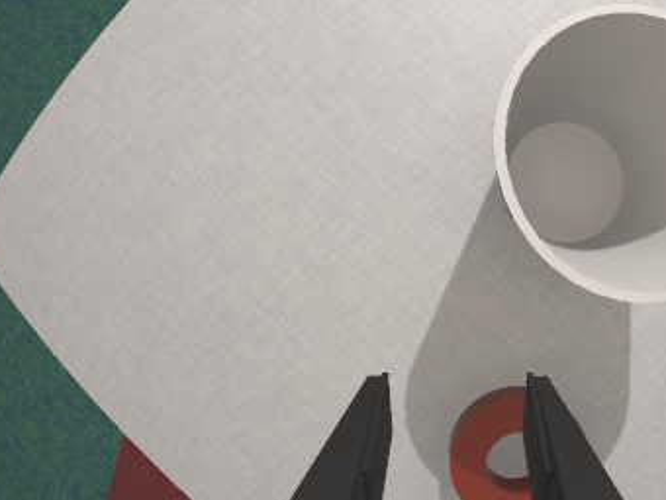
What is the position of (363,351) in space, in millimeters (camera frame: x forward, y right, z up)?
(260, 14, -48)

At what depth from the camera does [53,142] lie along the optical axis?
0.950ft

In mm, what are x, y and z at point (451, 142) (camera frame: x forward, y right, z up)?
(250, 54, 50)

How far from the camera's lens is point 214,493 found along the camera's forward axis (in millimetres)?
276

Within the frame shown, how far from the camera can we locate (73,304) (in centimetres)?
28.9

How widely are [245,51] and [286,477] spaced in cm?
21.4

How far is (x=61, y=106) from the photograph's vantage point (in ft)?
0.947

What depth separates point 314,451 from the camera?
10.45 inches

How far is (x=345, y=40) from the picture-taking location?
259 millimetres

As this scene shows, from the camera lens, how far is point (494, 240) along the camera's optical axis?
0.248m

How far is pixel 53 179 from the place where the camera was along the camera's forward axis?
29.0 cm

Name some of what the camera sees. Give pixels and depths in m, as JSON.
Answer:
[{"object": "cup", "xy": [633, 153], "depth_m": 0.217}]

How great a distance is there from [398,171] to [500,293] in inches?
2.89

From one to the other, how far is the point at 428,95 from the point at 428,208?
54 millimetres
